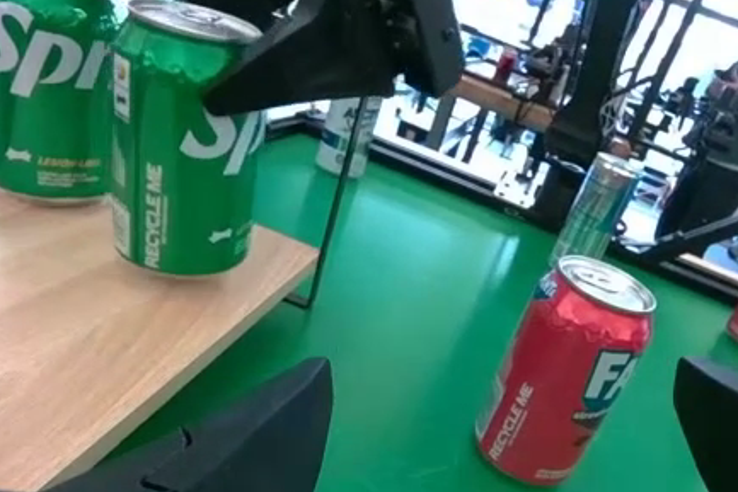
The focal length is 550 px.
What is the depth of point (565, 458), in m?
0.319
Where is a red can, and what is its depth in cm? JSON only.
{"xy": [587, 326], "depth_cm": 28.0}
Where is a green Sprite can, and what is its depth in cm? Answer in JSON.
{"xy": [184, 150], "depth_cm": 25.3}
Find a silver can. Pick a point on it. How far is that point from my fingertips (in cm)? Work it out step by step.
Where the fingertips would meet: pixel (504, 383), depth: about 11.0 cm
Silver can: pixel (605, 193), depth: about 59.3 cm
Ahead = object depth - fingertip depth = 59.3 - 11.0 = 48.3 cm
Right of the fingertips: about 15.4 cm
Down from the fingertips: about -12.0 cm
Straight-line distance = sqrt(ahead^2 + right^2 + down^2) = sqrt(48.3^2 + 15.4^2 + (-12.0)^2) = 52.1 cm
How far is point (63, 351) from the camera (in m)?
0.232
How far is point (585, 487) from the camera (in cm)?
34.9
